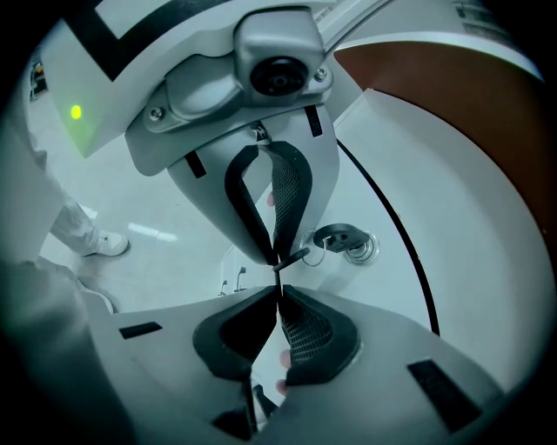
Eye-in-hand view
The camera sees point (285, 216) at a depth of five inches.
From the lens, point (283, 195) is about four inches away.
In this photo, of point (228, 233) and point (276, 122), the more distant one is point (228, 233).
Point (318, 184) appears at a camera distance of four inches.
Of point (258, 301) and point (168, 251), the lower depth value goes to point (258, 301).
